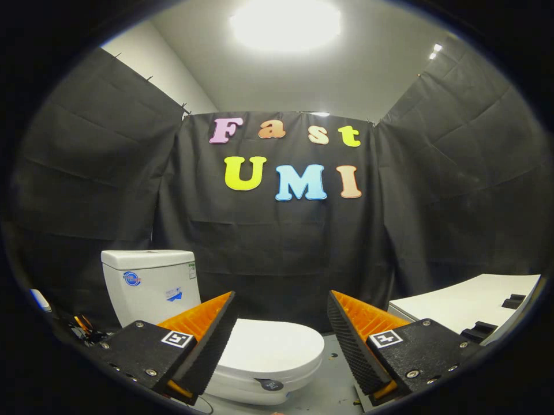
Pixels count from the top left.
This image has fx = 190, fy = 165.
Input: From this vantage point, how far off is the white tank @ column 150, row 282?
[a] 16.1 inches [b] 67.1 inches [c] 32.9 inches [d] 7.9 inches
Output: a
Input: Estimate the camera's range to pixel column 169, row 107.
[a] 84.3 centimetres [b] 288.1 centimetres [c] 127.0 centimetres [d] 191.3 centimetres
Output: c
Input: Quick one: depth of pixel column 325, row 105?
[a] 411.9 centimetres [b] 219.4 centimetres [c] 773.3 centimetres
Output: b
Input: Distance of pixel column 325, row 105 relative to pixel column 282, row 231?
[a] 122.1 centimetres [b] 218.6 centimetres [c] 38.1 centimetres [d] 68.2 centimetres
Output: b
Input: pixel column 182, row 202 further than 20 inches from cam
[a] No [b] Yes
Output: b
